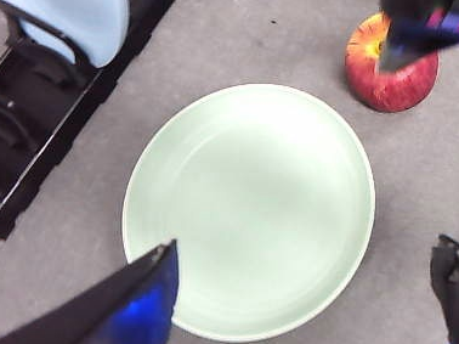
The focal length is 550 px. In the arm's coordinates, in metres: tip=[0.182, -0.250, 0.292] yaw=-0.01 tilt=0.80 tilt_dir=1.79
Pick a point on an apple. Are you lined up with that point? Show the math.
Apple: pixel (387, 91)
Spot straight below the gripper: (401, 341)
Offset right in the image ≈ 0.007 m (as if seen from straight overhead; perspective puts the point's pixel left of the landing spot)
Offset up in the image ≈ 0.166 m
Image right, in the arm's axes = (cos(yaw), sin(yaw)) = (cos(-0.01), sin(-0.01)) = (1.000, -0.010)
Image up, in the arm's axes = (-sin(yaw), cos(yaw)) = (0.010, 1.000)
Move = offset right * image right + offset up * image up = 0.007 * (1.000, -0.010) + 0.166 * (0.010, 1.000) = (0.009, 0.166) m
Target = tip + move = (0.182, -0.250) + (0.009, 0.166) = (0.191, -0.084) m
Length of the move = sqrt(0.009^2 + 0.166^2) = 0.166 m
Lined up (within 0.02 m)? 0.166 >= 0.02, so no
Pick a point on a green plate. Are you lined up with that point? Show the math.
Green plate: pixel (255, 176)
Spot straight below the gripper: (401, 341)
Offset right in the image ≈ -0.107 m
Offset up in the image ≈ 0.127 m
Image right, in the arm's axes = (cos(yaw), sin(yaw)) = (cos(-0.01), sin(-0.01)) = (1.000, -0.010)
Image up, in the arm's axes = (-sin(yaw), cos(yaw)) = (0.010, 1.000)
Move = offset right * image right + offset up * image up = -0.107 * (1.000, -0.010) + 0.127 * (0.010, 1.000) = (-0.106, 0.128) m
Target = tip + move = (0.182, -0.250) + (-0.106, 0.128) = (0.076, -0.122) m
Length of the move = sqrt((-0.106)^2 + 0.128^2) = 0.166 m
Lined up (within 0.02 m)? 0.166 >= 0.02, so no
